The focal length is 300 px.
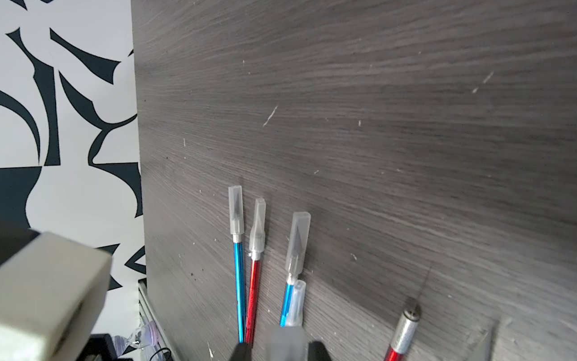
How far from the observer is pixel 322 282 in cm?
19.9

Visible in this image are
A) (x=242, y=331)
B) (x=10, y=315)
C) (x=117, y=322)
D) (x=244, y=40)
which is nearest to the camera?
(x=10, y=315)

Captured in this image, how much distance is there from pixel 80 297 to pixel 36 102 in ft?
1.955

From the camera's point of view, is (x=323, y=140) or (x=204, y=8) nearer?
(x=323, y=140)

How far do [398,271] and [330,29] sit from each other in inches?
5.11

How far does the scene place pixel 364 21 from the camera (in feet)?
0.508

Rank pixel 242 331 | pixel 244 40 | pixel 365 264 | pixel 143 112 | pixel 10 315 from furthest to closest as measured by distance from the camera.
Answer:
pixel 143 112, pixel 242 331, pixel 244 40, pixel 365 264, pixel 10 315

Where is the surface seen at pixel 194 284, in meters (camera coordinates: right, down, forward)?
(-0.124, 0.128, 0.392)

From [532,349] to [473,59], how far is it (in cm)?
10.4

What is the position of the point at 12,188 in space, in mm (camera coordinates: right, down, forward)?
(-475, 13, 512)

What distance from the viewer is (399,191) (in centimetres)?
15.0

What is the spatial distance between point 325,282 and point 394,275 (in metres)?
0.053

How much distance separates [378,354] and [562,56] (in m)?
0.151

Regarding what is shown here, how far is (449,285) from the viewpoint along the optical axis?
0.135 metres

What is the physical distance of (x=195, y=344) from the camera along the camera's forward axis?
1.345 ft

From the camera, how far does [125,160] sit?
0.607 meters

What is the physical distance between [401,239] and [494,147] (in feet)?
0.190

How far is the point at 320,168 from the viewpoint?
19.2cm

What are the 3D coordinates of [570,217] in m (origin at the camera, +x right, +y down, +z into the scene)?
(0.093, 0.011, 0.100)

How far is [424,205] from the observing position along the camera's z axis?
14.1cm

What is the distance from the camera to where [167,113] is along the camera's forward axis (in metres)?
0.423

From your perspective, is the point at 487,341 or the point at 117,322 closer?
the point at 487,341

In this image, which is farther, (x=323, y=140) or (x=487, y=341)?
(x=323, y=140)
